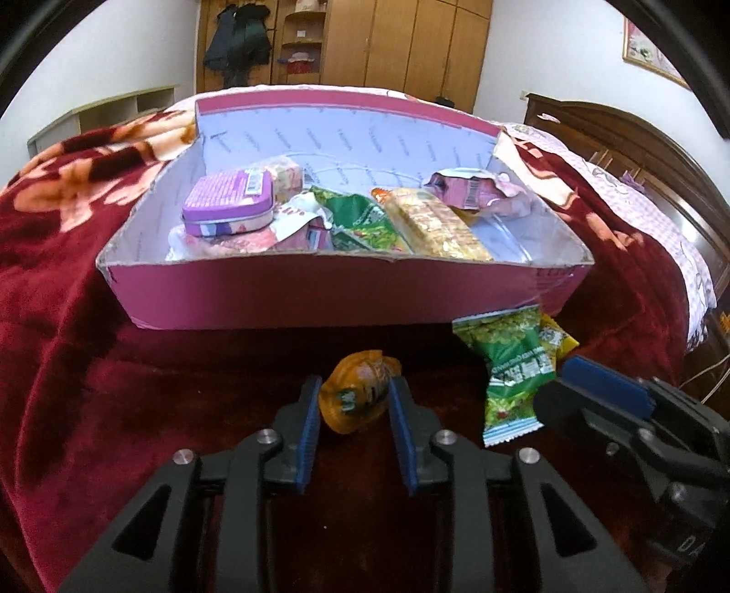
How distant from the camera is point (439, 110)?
187mm

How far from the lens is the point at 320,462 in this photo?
4.12 inches

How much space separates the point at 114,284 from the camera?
0.094 metres

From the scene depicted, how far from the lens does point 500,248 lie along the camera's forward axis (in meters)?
0.205

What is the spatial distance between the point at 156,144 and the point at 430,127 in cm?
37.9

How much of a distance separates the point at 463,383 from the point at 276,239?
0.379 ft

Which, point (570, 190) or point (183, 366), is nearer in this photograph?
point (183, 366)

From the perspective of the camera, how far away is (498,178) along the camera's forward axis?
16.9cm

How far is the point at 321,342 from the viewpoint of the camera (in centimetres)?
13.5

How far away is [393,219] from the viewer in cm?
19.4

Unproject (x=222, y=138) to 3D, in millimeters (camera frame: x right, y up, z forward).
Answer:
(-111, 148, 186)

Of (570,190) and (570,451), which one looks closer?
(570,451)

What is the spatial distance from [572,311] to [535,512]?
7.45 inches

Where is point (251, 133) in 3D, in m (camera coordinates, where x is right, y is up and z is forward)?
(-0.085, 0.151, 0.190)

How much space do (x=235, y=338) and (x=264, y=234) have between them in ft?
0.171

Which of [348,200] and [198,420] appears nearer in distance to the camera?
[198,420]

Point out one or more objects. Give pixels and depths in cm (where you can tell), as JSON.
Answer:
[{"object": "golden bar", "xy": [434, 224], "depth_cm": 17.0}, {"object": "open pink cardboard box", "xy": [320, 292], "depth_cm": 11.5}, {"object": "wooden headboard", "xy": [639, 137]}, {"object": "orange snack packet", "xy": [361, 392], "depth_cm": 10.5}, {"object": "purple tin", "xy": [228, 201], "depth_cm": 11.5}, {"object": "pink packet", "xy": [475, 194], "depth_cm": 17.5}]

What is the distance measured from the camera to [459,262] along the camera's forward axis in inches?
4.25
